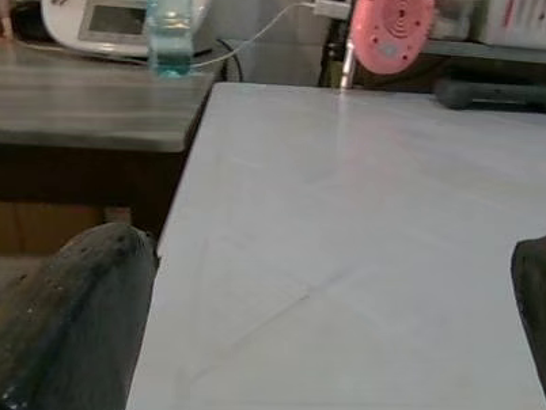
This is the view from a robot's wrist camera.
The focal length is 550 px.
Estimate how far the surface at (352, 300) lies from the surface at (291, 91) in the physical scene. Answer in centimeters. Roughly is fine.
They're about 58 centimeters apart.

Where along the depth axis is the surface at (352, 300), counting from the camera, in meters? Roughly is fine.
About 0.30 meters from the camera.

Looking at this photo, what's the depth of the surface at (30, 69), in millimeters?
839 millimeters, roughly.

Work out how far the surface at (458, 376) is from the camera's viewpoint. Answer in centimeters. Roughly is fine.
Estimated at 24 centimeters.

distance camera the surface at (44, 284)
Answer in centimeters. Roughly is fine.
Somewhere near 7 centimeters.

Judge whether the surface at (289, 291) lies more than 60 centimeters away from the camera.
No

